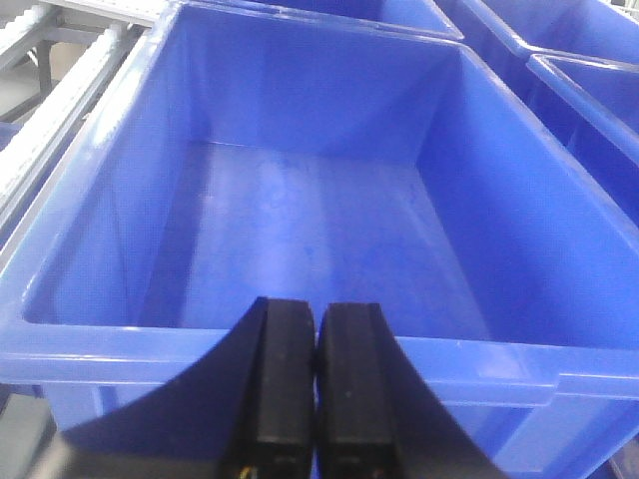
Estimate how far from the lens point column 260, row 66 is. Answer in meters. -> ~0.583 meters
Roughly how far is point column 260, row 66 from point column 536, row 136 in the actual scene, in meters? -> ~0.318 meters
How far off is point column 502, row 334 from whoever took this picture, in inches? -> ~16.9 inches
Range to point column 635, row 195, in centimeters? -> ~44.3 centimeters
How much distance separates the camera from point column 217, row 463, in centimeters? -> ~5.7 centimeters
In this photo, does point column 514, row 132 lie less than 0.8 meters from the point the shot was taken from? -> Yes
